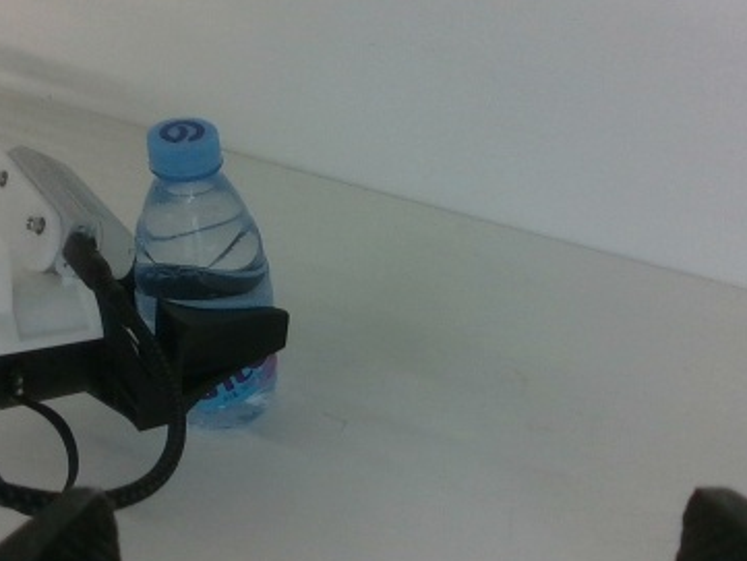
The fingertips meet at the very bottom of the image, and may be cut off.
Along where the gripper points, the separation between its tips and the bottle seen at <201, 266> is 0.299 m.
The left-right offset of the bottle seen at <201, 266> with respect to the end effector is 0.075 m to the left.
